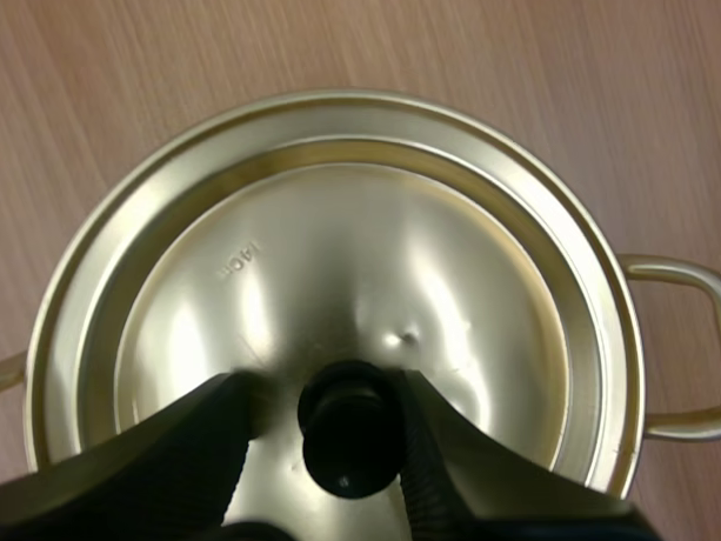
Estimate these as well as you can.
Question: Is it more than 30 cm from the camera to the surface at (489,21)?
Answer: No

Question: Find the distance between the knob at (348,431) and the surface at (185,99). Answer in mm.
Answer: Somewhere around 139 mm.

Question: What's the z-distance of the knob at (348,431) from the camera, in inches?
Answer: Somewhere near 4.4 in.

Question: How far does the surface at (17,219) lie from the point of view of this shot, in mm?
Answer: Roughly 173 mm from the viewpoint.

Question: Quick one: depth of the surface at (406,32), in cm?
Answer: 18.4 cm, roughly.

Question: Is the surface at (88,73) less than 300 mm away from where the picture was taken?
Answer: Yes

